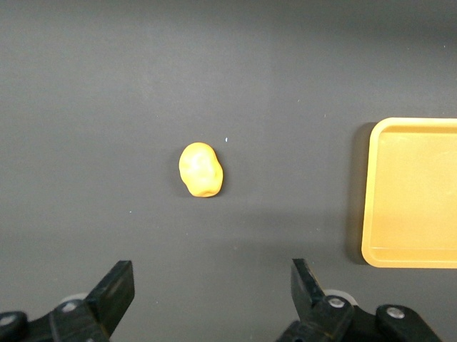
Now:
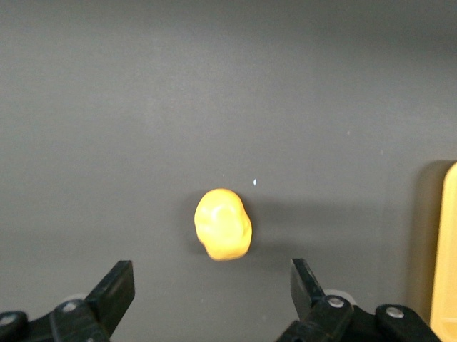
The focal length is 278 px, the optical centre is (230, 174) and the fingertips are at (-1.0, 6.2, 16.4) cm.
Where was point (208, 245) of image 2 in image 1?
[189, 185]
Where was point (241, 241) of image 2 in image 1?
[214, 181]
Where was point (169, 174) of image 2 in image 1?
[160, 134]
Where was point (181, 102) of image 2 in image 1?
[168, 77]
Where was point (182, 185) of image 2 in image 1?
[169, 142]
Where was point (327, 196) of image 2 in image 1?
[282, 150]
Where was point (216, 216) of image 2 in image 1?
[194, 162]
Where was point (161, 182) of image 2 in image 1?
[154, 139]
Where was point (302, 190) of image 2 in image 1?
[263, 146]
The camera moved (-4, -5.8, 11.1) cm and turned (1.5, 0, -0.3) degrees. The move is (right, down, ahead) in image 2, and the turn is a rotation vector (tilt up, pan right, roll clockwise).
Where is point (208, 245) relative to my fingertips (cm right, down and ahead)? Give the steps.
Match in image 1: (189, 185)
Lens distortion: small
Without the rotation = (189, 185) rotated by (-1.5, 0, 0.3) degrees = (189, 192)
Disparity in y = 192 − 245 = -53 px
Pixels from centre = 192 − 174 = 18 px
Depth = (focal length × move down − pixels from centre × move ahead) / disparity = (278 × (-5.8) − 18 × 11.1) / (-53) = (-1612.4 − 199.8) / (-53) = -1812.2 / (-53) = 34.2 cm
Right of the camera = (x − centre x) × depth / focal length = (208 − 230) × 34.2 / 278 = -2.7 cm
Down from the camera = (y − centre y) × depth / focal length = (245 − 174) × 34.2 / 278 = 8.7 cm
Offset = (right, down, depth) − fingertips = (-2.7, 8.7, 34.2) − (-1.0, 6.2, 16.4) = (-1.7, 2.5, 17.8) cm
If I closed now, would that point be between the fingertips? no
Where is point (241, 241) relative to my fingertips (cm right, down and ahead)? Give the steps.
Match in image 1: (214, 181)
Lens distortion: small
Without the rotation = (214, 181) rotated by (-1.5, 0, 0.3) degrees = (214, 188)
Disparity in y = 188 − 241 = -53 px
Pixels from centre = 188 − 174 = 14 px
Depth = (focal length × move down − pixels from centre × move ahead) / disparity = (278 × (-5.8) − 14 × 11.1) / (-53) = (-1612.4 − 155.4) / (-53) = -1767.8 / (-53) = 33.4 cm
Right of the camera ≈ 1.3 cm
Down from the camera ≈ 8.2 cm
Offset = (right, down, depth) − fingertips = (1.3, 8.2, 33.4) − (-1.0, 6.2, 16.4) = (2.3, 2.0, 17.0) cm
If I closed now, would that point be between the fingertips? no
